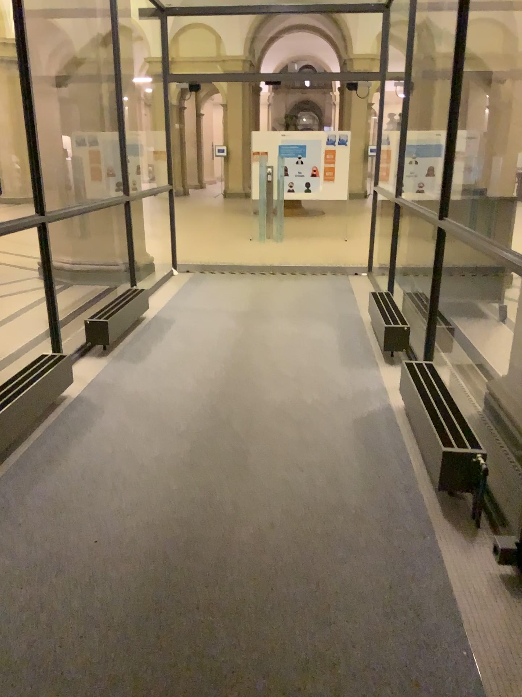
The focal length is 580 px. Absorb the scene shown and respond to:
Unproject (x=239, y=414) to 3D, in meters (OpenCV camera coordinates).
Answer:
(-0.13, 0.46, 3.67)

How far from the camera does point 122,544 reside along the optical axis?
2432mm

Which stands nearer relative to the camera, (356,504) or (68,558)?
(68,558)

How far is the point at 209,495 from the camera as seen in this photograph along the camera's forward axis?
280 centimetres

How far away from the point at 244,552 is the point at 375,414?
1.58 metres

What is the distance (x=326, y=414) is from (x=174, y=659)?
2.01 metres

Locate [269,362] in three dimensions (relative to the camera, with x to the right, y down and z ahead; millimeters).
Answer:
(73, 167, 4535)

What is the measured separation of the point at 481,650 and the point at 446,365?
6.78 feet

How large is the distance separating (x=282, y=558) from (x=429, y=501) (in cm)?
82

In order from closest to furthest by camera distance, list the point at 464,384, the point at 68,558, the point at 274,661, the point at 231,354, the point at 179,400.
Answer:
the point at 274,661 → the point at 68,558 → the point at 464,384 → the point at 179,400 → the point at 231,354

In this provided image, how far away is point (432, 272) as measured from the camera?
3840 mm

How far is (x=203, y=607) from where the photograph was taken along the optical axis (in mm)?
2102

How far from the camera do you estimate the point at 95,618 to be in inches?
80.6

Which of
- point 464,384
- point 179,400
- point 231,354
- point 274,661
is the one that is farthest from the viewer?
point 231,354

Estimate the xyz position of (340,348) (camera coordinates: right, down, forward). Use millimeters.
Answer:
(670, 64, 4832)

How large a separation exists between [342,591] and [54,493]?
1.46 meters

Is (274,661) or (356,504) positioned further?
(356,504)

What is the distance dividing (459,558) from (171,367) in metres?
2.63

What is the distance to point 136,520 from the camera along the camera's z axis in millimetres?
2600

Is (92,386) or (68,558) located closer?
(68,558)

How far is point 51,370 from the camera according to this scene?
360cm

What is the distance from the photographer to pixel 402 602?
2129 millimetres

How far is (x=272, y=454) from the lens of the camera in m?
3.18
